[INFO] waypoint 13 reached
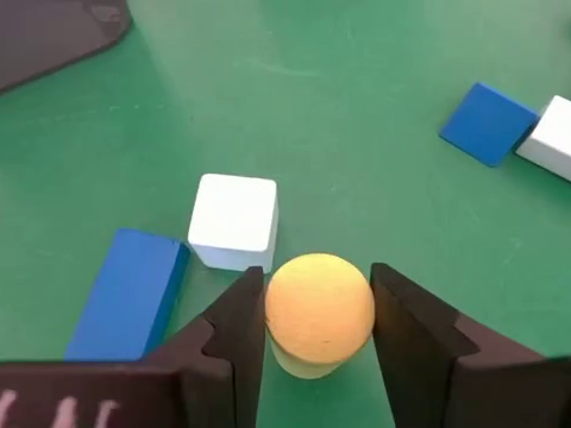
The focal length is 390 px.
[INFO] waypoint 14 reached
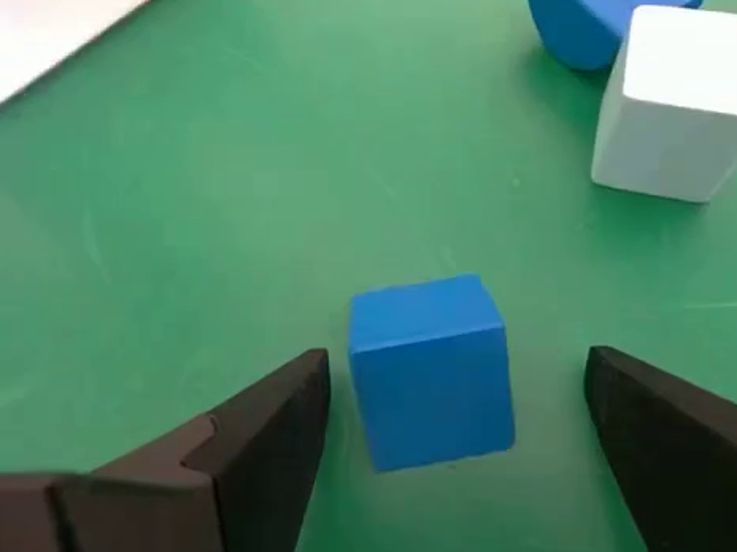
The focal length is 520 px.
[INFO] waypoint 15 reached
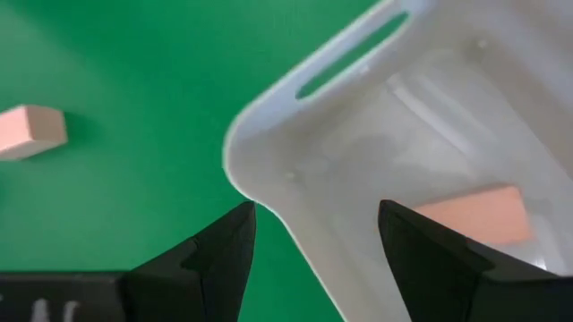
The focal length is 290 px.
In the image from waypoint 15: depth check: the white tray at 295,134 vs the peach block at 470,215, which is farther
The white tray.

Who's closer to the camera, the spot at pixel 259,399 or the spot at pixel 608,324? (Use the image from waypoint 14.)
The spot at pixel 259,399.

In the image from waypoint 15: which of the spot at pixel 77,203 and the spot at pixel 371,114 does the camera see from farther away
The spot at pixel 77,203.

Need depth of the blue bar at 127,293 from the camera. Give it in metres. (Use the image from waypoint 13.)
0.145 metres.

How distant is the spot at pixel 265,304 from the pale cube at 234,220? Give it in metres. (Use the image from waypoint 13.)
0.050 metres.

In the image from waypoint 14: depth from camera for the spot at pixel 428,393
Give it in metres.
0.089 metres.

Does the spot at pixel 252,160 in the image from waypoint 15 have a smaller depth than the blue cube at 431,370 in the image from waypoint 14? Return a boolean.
False

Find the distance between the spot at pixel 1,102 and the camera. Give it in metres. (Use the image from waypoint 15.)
0.270 metres.

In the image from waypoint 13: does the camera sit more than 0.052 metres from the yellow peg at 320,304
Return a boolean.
True

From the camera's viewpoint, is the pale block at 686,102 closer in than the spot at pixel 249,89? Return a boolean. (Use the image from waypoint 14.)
True

